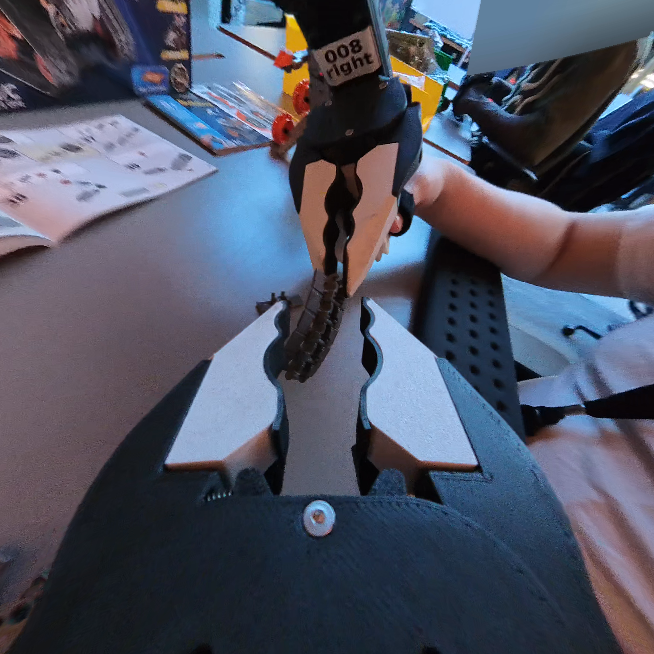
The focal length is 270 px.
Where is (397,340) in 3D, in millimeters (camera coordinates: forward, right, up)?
(102, 26, -5)

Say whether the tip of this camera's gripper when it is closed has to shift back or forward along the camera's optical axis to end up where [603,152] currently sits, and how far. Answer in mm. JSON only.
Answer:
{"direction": "forward", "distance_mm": 750}

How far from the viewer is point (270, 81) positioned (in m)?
0.55

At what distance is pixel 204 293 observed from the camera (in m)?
0.21

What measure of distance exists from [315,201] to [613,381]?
0.976 ft

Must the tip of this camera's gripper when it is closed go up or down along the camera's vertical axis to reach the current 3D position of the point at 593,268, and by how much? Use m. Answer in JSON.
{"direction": "up", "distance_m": 0.054}

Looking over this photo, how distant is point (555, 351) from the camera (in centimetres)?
48.9

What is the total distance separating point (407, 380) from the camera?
0.278ft

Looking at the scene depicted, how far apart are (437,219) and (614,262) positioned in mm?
194

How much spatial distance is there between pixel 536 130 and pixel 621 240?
0.75 metres

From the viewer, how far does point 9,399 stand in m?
0.14

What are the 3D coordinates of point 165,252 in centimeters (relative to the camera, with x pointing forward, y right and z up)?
(22.0, -13.0, 6.0)

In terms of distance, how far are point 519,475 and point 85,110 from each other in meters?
0.47

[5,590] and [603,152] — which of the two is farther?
[603,152]

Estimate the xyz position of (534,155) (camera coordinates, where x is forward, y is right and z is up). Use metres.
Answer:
(0.834, 0.631, 0.522)

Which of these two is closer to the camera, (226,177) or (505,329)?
(505,329)

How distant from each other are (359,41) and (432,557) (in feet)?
0.81

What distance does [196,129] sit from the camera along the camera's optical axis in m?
0.34

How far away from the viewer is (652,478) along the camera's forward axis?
19.3 cm

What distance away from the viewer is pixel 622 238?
0.29 metres

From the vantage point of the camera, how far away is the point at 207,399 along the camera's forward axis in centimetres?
7.9

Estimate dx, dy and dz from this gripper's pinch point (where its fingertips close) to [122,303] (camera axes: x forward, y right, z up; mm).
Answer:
(31, -136, 1)

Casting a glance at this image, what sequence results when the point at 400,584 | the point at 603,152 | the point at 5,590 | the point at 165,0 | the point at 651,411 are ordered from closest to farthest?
1. the point at 400,584
2. the point at 5,590
3. the point at 651,411
4. the point at 165,0
5. the point at 603,152

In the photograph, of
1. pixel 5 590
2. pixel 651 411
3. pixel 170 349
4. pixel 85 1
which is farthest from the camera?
pixel 85 1

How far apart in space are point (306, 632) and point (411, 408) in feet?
0.16

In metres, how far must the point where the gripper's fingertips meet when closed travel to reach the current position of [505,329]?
0.22
